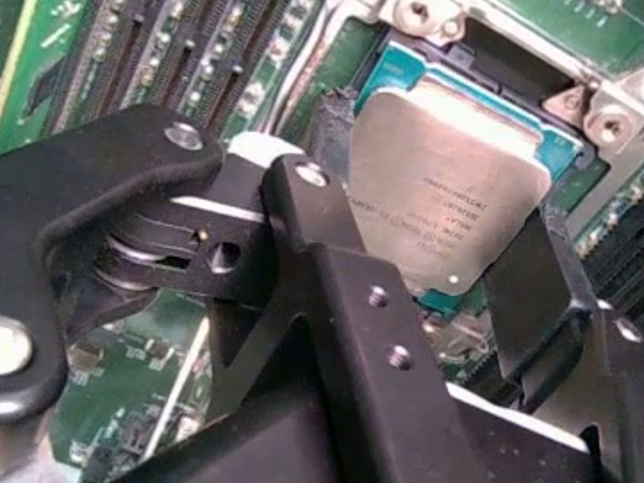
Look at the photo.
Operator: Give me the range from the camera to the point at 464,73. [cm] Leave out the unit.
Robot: 13.7
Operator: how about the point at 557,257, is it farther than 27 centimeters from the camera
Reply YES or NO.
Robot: NO
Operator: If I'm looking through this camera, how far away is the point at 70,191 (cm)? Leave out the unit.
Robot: 8.4
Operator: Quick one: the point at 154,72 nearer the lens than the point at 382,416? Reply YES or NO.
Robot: NO
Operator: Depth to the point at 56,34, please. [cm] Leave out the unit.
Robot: 12.4
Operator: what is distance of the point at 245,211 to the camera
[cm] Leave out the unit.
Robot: 10.8
